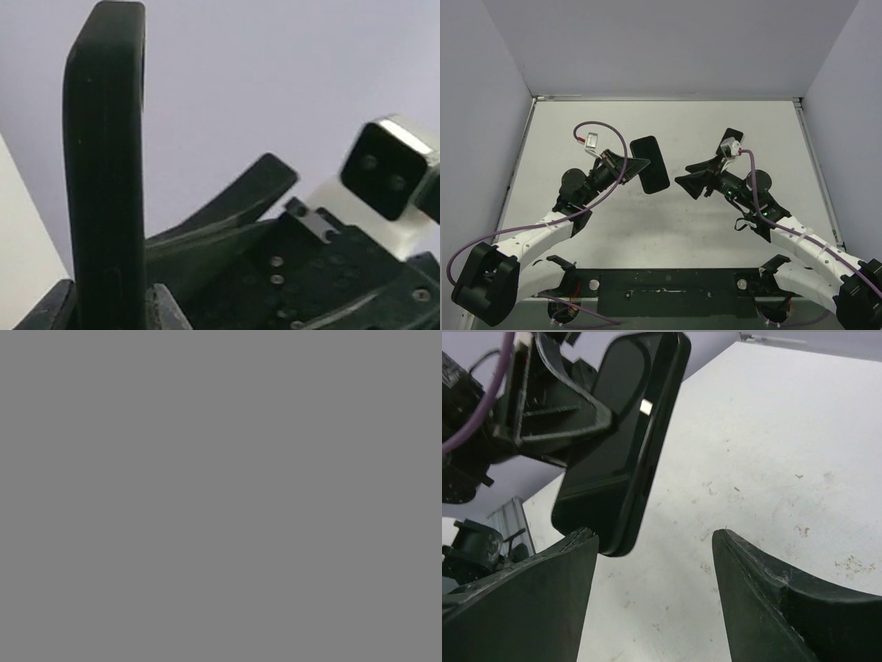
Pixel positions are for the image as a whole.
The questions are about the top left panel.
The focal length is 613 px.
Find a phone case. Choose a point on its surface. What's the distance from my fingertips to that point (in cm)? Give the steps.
Where the fingertips would meet: at (115, 294), depth ≈ 14.9 cm
Phone case: at (104, 162), depth ≈ 9.2 cm
Ahead = object depth - fingertip depth = 9.2 - 14.9 = -5.7 cm
Right of the fingertips ≈ 0.0 cm
Down from the fingertips ≈ -2.6 cm
Straight-line distance = √(ahead² + right² + down²) = √((-5.7)² + 0.0² + (-2.6)²) = 6.3 cm
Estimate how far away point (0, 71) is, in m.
0.81
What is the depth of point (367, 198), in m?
0.31
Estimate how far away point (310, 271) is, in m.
0.30
